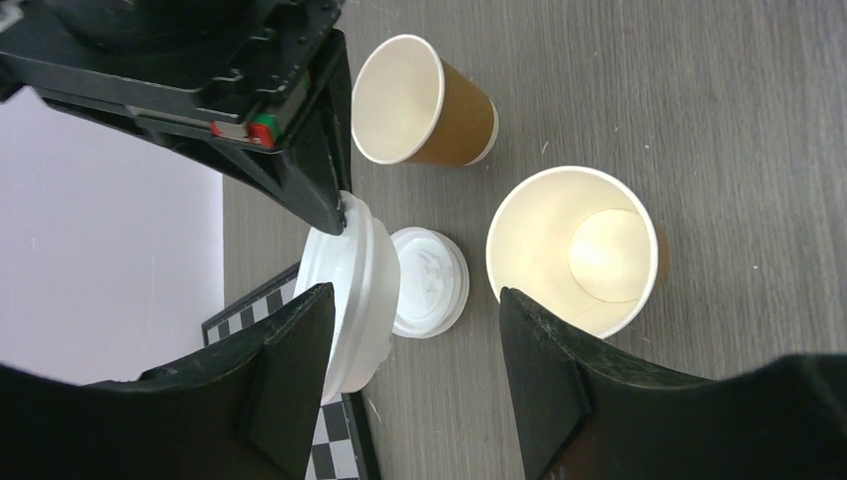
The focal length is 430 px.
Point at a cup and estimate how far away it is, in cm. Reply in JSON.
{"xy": [577, 245], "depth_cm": 29.6}
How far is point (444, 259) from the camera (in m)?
0.345
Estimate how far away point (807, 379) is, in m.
0.034
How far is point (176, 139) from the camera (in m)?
0.162
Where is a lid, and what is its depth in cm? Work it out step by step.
Pixel: (433, 267)
Opposite edges: (429, 231), (432, 336)
Span in pixels = √((432 − 429)² + (336 − 231)²) = 105 px
True span ≈ 8.5 cm
Distance from the camera = focal length × true span / span in pixels = 430 × 8.5 / 105 = 34.8 cm
